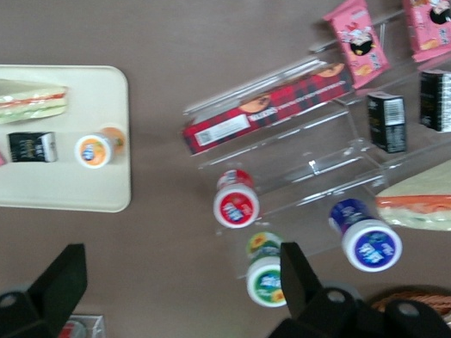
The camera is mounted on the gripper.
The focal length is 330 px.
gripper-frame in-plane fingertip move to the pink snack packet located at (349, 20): 20.9 centimeters to the right, then 17.0 centimeters up.
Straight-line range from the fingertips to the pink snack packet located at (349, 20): 43.0 centimeters.
